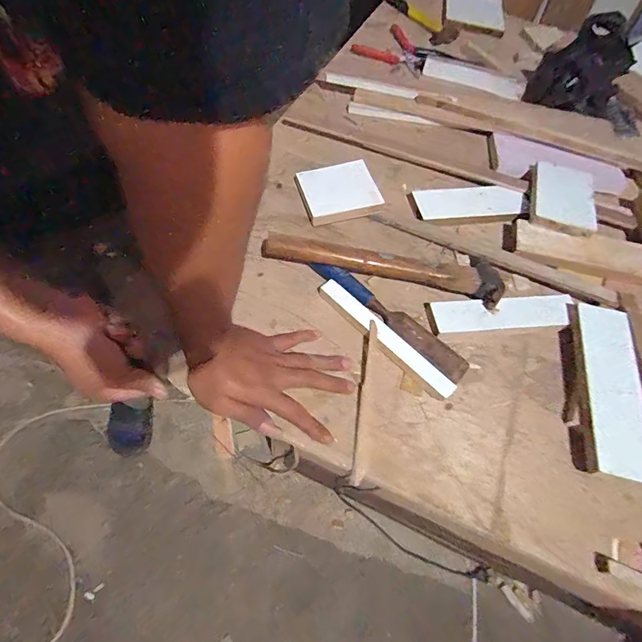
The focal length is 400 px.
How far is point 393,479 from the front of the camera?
0.426 meters

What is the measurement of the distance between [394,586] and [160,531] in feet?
2.007

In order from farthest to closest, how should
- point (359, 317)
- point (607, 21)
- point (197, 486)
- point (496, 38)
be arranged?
1. point (197, 486)
2. point (496, 38)
3. point (607, 21)
4. point (359, 317)

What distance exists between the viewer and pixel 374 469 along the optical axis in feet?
1.402

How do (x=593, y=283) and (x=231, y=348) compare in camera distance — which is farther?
(x=593, y=283)

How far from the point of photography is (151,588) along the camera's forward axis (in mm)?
973

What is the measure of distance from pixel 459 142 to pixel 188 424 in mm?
1020

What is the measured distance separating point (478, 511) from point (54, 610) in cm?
98.4

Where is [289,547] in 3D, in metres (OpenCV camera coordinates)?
(-0.081, 0.578, 1.032)

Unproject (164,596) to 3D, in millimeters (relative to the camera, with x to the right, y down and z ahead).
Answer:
(-375, 661, 969)

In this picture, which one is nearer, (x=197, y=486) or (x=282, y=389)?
(x=282, y=389)

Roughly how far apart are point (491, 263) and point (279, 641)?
94.5cm

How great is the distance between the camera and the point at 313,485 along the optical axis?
1.111m

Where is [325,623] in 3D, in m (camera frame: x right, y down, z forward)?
(0.011, 0.704, 0.941)

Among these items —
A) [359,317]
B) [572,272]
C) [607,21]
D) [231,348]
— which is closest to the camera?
[231,348]

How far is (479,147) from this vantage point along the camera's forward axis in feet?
2.368

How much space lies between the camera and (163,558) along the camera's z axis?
101.8cm

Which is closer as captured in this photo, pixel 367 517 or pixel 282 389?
pixel 282 389

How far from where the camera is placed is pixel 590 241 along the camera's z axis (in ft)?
1.868

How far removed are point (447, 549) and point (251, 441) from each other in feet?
1.907

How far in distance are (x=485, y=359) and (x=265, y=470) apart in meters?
0.824

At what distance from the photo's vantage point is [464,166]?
2.258 feet

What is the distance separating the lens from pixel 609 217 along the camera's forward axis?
0.646 metres
